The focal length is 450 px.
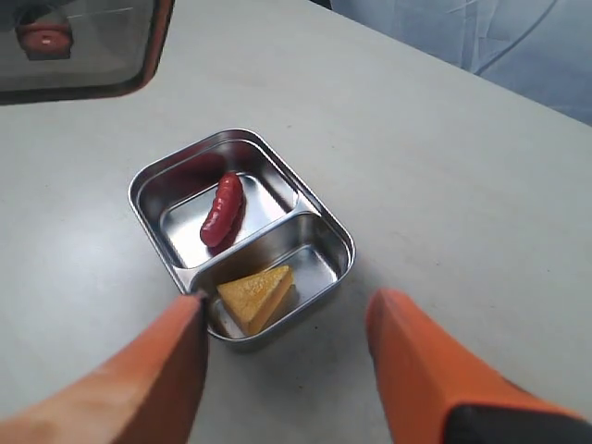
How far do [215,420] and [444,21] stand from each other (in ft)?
2.124

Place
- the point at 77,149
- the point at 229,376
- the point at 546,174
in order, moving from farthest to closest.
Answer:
the point at 77,149 → the point at 546,174 → the point at 229,376

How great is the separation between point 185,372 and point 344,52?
2.097 feet

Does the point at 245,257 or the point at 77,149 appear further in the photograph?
the point at 77,149

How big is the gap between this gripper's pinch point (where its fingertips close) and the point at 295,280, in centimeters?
33.4

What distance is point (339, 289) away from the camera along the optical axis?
0.444m

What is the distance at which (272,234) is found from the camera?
43.1 centimetres

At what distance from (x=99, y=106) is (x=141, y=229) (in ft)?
0.745

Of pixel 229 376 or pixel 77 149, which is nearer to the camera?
pixel 229 376

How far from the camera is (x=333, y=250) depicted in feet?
1.450

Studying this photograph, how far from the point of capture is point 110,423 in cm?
6.3

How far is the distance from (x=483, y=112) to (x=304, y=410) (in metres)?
0.421

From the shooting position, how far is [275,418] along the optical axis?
378 mm

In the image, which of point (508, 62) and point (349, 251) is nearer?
point (349, 251)

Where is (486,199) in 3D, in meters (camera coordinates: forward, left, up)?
(0.502, -0.209, 0.003)

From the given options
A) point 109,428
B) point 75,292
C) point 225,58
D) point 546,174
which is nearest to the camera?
point 109,428

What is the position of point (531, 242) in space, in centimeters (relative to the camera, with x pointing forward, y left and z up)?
(46.7, -24.0, -4.1)

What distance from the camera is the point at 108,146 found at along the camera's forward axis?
22.69 inches

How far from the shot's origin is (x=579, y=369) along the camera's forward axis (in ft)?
1.281

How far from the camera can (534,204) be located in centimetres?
49.5

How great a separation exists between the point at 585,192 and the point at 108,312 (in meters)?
0.512

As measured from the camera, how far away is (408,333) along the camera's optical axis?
93 mm

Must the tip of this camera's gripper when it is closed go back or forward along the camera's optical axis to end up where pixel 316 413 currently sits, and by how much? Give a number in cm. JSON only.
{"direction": "forward", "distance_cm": 25.9}

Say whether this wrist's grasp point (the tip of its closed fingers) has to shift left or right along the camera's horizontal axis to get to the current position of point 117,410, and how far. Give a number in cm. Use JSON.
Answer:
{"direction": "left", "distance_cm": 2.5}

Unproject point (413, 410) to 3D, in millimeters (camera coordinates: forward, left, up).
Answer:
(90, -23, -41)

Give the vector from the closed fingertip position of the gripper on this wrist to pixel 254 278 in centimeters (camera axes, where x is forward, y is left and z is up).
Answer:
(29.5, 3.6, -3.8)

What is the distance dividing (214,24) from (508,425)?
0.756m
